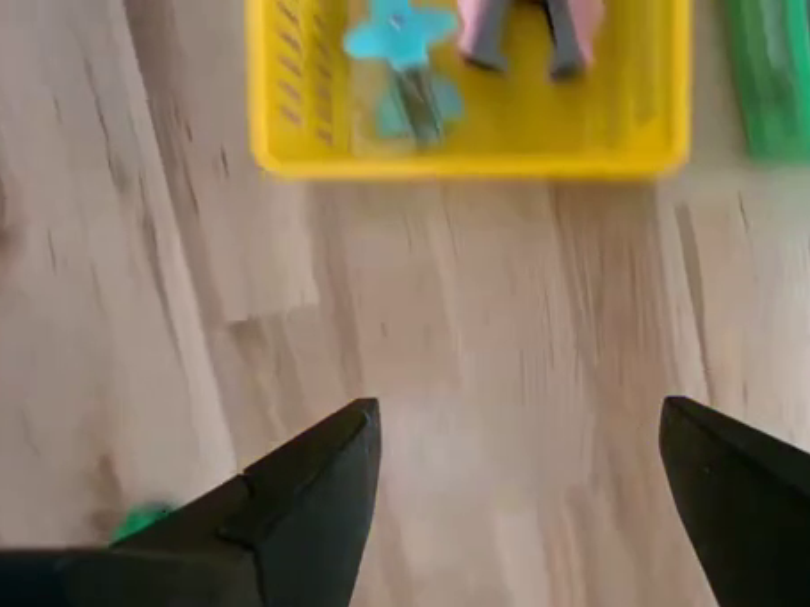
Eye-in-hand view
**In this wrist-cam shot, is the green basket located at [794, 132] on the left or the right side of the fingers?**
right

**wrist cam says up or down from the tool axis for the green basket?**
up

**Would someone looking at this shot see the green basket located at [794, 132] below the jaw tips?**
no

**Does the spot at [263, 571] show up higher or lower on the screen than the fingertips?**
lower

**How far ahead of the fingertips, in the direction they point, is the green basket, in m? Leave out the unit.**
0.078

